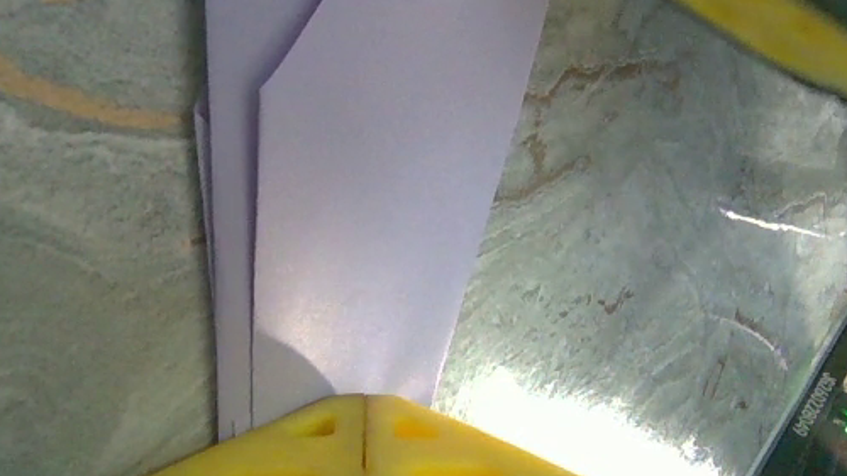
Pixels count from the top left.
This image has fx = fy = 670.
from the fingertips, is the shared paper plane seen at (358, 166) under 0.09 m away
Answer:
Yes
